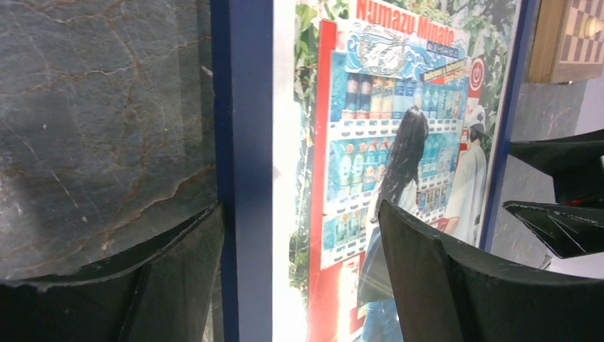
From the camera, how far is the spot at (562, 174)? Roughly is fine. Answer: 36 cm
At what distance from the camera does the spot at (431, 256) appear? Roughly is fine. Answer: 9 cm
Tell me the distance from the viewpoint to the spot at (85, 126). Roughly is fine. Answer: 11 cm
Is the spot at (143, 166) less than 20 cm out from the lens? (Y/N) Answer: Y
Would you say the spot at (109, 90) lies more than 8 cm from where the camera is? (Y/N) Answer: Y
